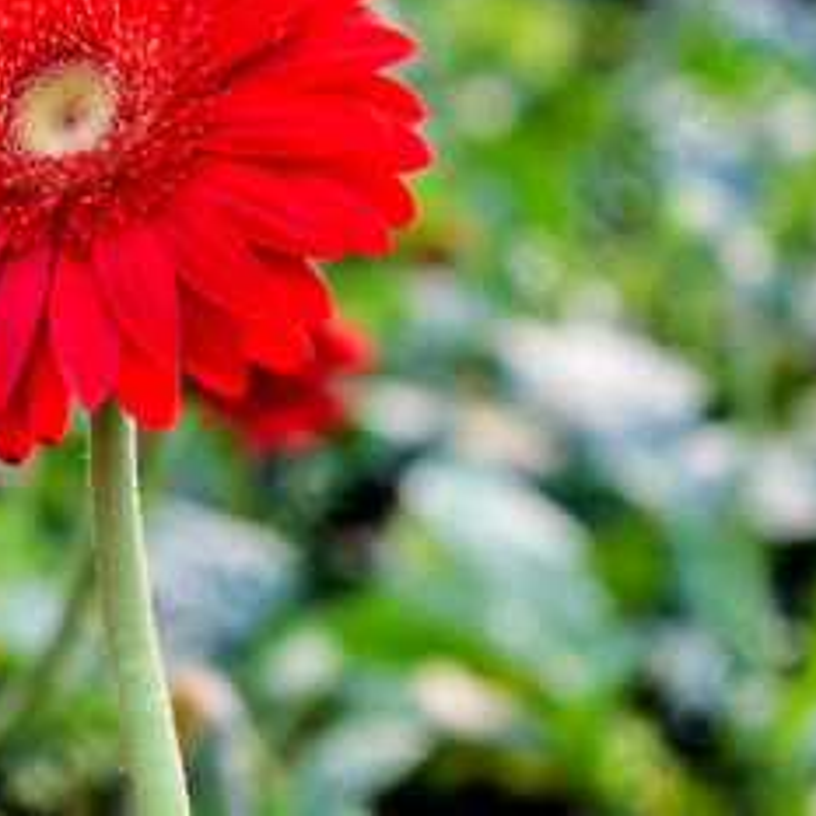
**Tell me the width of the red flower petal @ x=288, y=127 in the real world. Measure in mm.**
roughly 9 millimeters

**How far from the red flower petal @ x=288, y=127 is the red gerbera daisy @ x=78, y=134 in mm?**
roughly 39 millimeters

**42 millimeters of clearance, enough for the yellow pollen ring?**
yes

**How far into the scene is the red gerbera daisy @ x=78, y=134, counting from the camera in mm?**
Around 443 millimeters.

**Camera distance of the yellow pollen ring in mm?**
Roughly 452 millimeters from the viewpoint.

